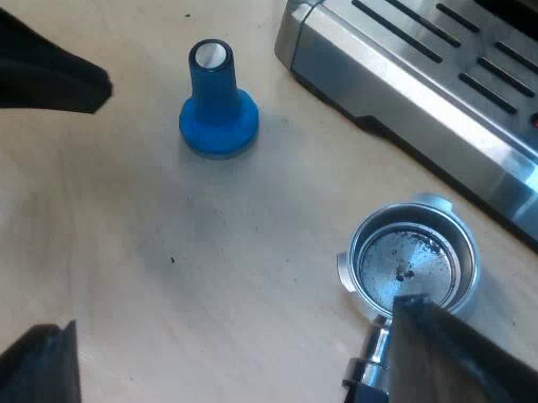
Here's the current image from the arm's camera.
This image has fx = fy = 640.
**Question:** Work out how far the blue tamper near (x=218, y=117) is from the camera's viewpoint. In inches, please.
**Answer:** 15.4 in

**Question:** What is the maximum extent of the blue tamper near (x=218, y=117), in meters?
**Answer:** 0.073 m

